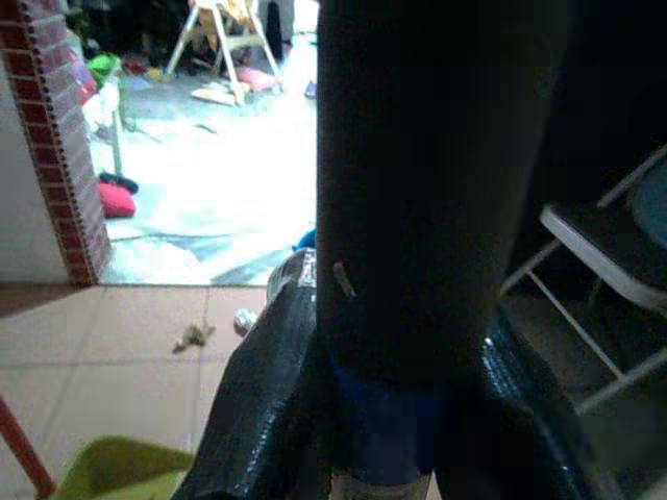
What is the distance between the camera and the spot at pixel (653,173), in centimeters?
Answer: 107.5 centimeters
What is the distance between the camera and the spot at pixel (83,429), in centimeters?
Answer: 87.9 centimeters
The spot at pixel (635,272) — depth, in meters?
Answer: 0.876 meters
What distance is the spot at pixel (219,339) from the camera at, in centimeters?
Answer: 110.8 centimeters
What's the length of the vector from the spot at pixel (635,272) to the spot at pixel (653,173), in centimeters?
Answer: 36.6 centimeters
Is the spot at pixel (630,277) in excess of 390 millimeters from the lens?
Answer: yes
